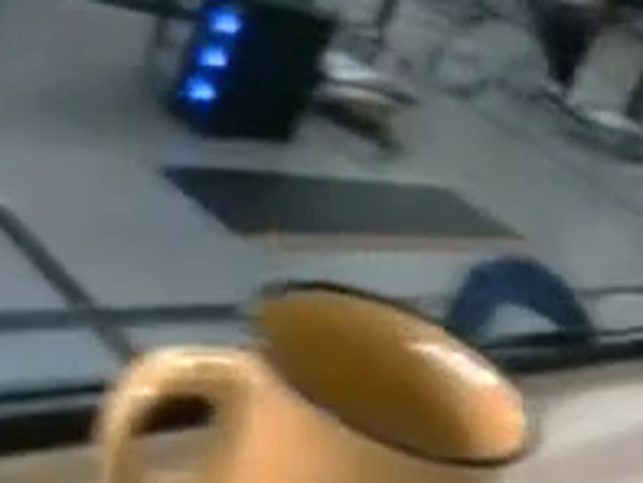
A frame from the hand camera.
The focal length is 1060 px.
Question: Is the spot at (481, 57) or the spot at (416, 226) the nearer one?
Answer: The spot at (416, 226)

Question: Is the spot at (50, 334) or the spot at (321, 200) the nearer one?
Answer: The spot at (50, 334)

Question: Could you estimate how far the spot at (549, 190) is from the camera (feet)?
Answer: Roughly 13.8 ft

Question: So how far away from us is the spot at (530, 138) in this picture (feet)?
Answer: Roughly 15.7 ft

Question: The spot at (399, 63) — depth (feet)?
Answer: Roughly 15.8 ft

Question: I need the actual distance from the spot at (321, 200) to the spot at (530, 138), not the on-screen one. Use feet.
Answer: Roughly 5.4 ft

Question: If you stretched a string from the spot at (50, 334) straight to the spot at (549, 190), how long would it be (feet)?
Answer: Roughly 8.3 ft

